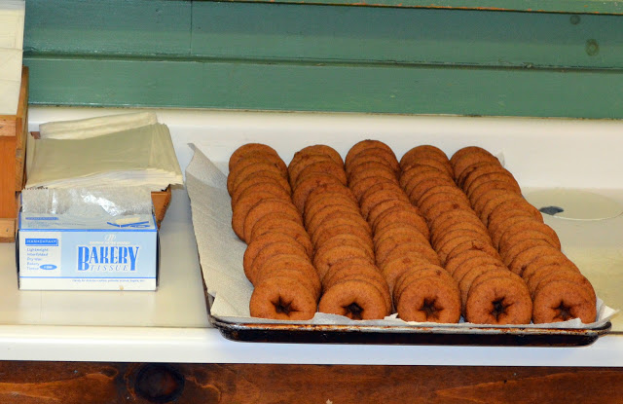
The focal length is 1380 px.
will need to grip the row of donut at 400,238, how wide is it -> 0.07 metres.
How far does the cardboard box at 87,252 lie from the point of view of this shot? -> 1.67 metres.
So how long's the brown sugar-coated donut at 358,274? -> 0.07 metres.
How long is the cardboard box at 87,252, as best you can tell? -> 0.17 metres.
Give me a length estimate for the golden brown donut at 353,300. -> 0.08 metres.
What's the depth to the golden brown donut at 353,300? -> 1.61 metres.
